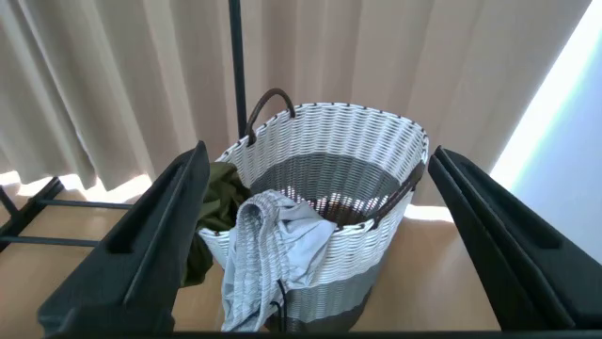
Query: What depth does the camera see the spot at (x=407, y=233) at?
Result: approximately 40.5 in
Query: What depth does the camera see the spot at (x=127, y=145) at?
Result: approximately 38.3 in
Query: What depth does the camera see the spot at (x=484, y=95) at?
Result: approximately 33.2 in
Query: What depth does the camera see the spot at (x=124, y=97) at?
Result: approximately 33.6 in
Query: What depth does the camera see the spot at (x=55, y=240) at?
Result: approximately 33.7 in
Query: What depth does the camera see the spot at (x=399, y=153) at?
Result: approximately 28.0 in
